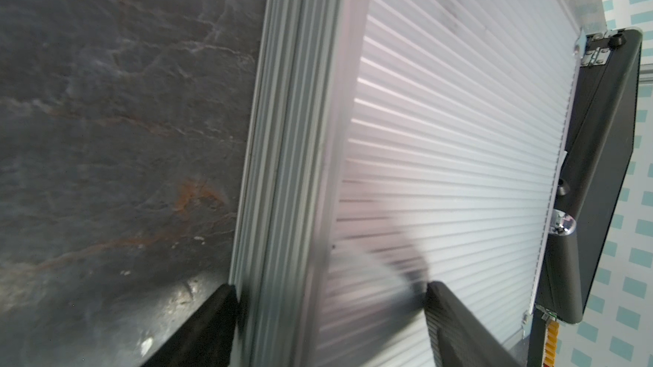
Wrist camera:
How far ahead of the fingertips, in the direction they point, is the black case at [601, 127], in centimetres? Roughly 17.1 centimetres.
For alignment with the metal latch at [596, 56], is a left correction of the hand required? nope
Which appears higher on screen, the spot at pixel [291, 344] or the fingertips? The fingertips.
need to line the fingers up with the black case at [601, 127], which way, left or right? Right.
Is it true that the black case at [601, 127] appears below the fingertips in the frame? Nope.
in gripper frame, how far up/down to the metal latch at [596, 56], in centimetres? 5.3 centimetres up.
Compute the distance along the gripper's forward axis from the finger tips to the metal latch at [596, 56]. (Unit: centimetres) Approx. 25.9 centimetres.
